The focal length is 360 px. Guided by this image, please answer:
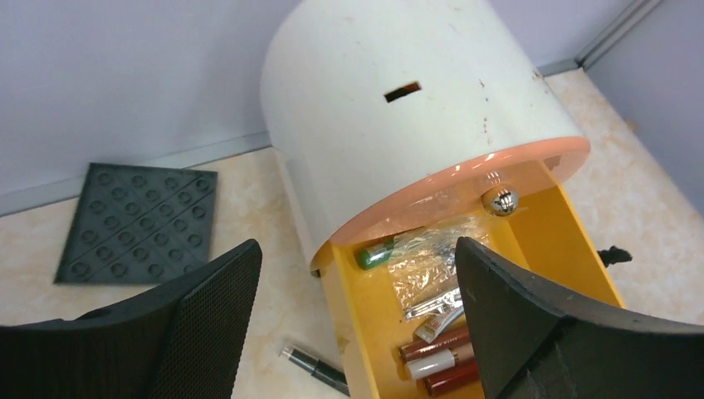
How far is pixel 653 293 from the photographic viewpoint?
51.2cm

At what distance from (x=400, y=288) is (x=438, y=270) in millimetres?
41

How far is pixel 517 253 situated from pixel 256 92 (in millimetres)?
324

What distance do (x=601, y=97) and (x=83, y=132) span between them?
0.818 m

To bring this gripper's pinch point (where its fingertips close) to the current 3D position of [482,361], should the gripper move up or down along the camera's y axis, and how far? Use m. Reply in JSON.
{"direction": "down", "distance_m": 0.033}

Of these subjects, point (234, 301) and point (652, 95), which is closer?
point (234, 301)

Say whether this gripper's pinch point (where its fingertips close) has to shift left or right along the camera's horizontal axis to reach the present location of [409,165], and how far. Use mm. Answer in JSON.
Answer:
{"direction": "right", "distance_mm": 29}

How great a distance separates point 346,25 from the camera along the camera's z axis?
0.781 ft

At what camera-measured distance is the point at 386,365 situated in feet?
0.931

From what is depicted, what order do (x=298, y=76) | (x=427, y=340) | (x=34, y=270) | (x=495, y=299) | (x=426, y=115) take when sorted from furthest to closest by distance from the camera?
(x=34, y=270)
(x=427, y=340)
(x=298, y=76)
(x=426, y=115)
(x=495, y=299)

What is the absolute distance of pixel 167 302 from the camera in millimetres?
81

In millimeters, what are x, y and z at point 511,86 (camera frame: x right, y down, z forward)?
(99, -72, 229)

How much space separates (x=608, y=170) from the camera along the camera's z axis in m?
0.599

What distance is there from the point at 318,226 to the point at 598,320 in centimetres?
19.4

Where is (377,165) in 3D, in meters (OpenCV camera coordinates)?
(0.011, -0.020, 0.211)

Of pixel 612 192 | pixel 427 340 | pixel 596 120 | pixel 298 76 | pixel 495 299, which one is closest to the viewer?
pixel 495 299

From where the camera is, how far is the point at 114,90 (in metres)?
0.315

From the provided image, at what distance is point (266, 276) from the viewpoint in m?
0.385

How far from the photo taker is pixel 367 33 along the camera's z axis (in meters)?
0.233

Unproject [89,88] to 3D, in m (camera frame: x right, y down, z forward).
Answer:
(-0.229, -0.095, 0.302)

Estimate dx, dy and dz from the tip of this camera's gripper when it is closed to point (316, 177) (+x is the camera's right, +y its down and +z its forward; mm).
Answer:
(-28, -34, 94)

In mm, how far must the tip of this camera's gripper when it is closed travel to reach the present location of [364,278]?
166

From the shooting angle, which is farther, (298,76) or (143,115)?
(143,115)

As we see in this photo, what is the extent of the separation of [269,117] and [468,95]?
0.168 m

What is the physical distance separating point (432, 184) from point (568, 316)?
0.437ft

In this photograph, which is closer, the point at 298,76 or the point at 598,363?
the point at 598,363

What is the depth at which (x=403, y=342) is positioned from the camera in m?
0.294
